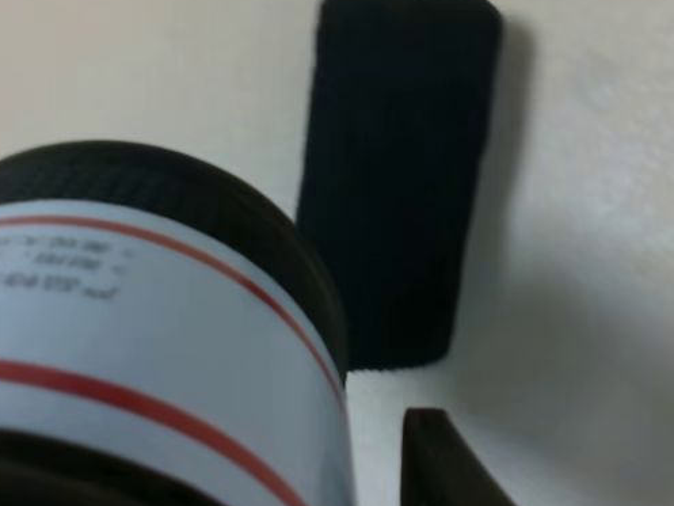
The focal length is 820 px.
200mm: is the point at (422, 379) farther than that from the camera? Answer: yes
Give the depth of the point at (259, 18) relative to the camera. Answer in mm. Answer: The range from the camera to the point at (259, 18) is 272mm.
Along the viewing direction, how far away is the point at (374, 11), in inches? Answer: The distance between the lens and the point at (374, 11) is 9.8in.
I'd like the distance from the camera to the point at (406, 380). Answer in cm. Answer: Looking through the camera, the point at (406, 380) is about 28.7cm away.
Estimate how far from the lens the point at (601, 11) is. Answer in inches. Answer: The distance between the lens and the point at (601, 11) is 9.8in.
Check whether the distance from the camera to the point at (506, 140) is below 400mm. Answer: yes
